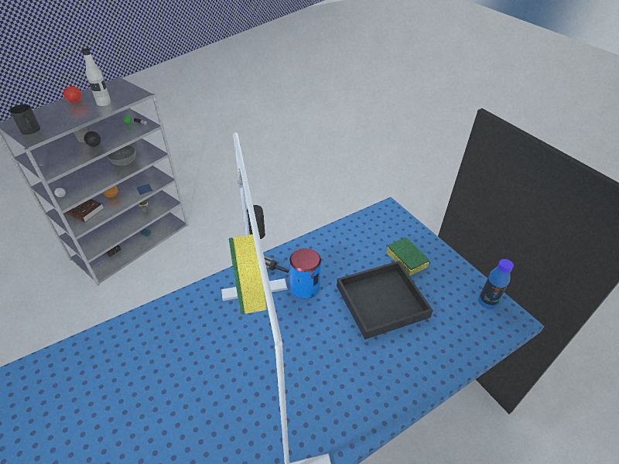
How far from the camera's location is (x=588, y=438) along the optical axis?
1.691 m

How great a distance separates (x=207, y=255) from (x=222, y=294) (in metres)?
1.357

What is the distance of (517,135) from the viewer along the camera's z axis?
4.089 ft

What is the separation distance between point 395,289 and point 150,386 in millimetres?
603

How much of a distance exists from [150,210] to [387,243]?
159.7 centimetres

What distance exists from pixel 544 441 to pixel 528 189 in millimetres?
1066

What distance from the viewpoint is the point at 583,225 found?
117.6 cm

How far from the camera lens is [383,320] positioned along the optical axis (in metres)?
1.008

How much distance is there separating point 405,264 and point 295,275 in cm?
29.9

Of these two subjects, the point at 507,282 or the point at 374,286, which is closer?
the point at 507,282

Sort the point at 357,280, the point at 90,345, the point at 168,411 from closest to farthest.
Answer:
the point at 168,411, the point at 90,345, the point at 357,280

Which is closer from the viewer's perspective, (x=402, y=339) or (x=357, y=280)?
(x=402, y=339)

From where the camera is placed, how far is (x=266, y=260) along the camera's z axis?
110.6 centimetres

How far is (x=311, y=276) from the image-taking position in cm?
99.3

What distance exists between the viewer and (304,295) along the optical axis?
3.412ft

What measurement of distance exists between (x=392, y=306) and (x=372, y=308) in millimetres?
50

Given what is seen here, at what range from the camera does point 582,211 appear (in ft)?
3.817

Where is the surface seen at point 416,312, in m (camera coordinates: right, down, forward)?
(0.256, 0.193, 1.025)

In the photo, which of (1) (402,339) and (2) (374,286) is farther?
(2) (374,286)

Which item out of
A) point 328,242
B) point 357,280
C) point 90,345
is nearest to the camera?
point 90,345

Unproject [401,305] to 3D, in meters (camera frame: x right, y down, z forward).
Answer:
(0.225, 0.178, 1.040)

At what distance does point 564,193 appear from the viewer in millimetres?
1188

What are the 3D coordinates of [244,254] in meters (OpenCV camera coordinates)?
(-0.089, 0.031, 0.583)
